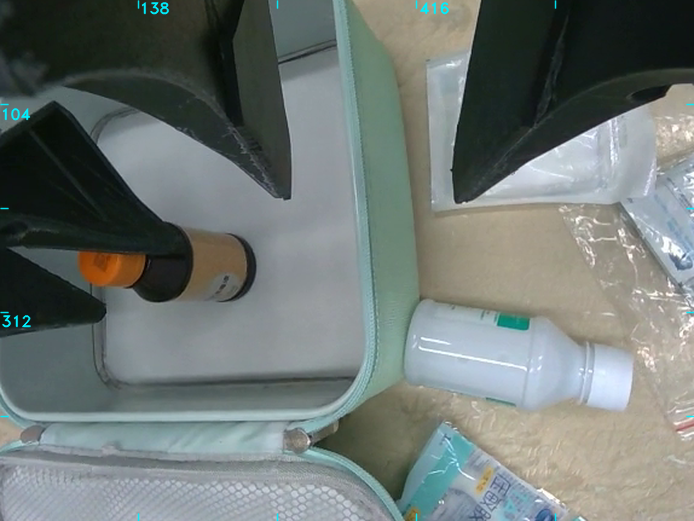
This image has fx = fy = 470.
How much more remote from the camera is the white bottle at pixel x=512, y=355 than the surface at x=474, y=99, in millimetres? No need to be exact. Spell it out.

Ninety millimetres

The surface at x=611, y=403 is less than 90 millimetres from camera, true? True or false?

False

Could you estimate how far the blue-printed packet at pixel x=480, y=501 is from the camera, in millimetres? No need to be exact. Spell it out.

Two hundred thirty-nine millimetres

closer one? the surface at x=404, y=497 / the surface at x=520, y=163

The surface at x=520, y=163

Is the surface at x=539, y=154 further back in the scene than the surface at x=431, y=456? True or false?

False

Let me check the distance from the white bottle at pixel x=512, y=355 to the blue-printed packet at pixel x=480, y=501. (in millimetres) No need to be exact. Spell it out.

Eighty-six millimetres

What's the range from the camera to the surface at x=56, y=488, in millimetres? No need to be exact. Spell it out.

Two hundred forty-eight millimetres

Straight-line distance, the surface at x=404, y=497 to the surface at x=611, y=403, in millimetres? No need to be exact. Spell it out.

One hundred fourteen millimetres

